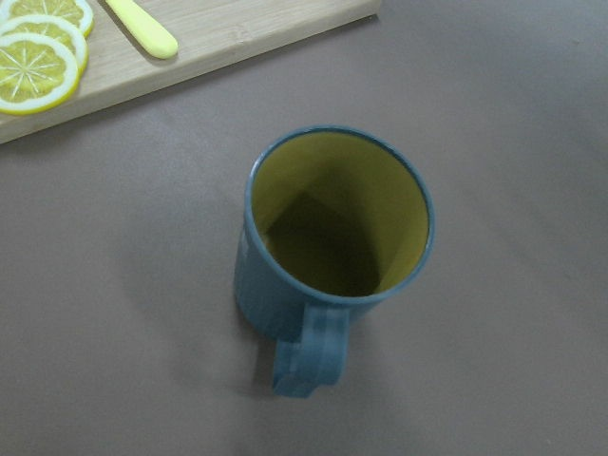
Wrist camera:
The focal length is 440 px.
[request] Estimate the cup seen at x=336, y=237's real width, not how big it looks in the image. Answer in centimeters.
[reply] 6.4 centimeters
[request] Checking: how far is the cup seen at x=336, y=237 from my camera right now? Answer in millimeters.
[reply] 272 millimeters
